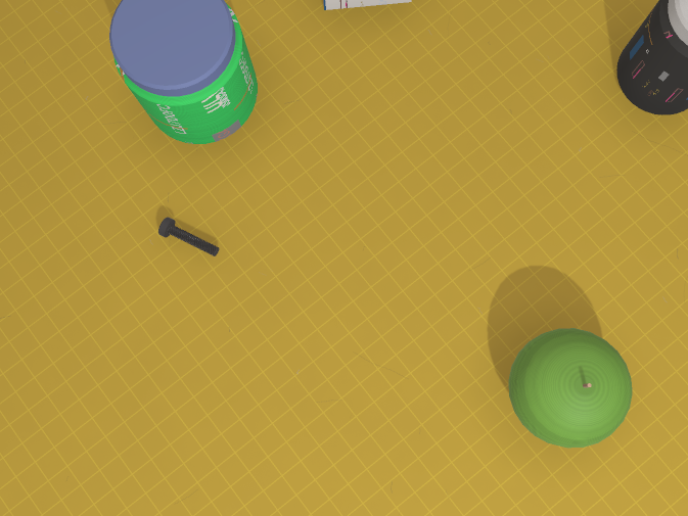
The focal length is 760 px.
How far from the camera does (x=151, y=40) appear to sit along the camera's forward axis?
0.501 meters

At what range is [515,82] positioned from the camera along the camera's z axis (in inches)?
23.49

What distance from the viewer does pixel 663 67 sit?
0.524 m

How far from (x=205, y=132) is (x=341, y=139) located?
104mm

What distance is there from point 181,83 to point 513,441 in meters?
0.339

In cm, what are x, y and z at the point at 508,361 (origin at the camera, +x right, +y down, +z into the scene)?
(12.1, 7.6, 55.4)

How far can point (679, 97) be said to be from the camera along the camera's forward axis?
549 mm

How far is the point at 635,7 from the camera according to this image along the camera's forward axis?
0.607 meters

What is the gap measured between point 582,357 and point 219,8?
0.329m

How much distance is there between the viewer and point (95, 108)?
60.1cm

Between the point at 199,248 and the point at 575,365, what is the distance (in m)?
0.281

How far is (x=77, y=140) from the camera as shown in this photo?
0.596 metres

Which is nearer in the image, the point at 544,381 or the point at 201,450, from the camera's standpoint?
the point at 544,381

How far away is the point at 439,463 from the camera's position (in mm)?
541

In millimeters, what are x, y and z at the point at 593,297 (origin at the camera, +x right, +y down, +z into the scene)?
(186, 30, 562)
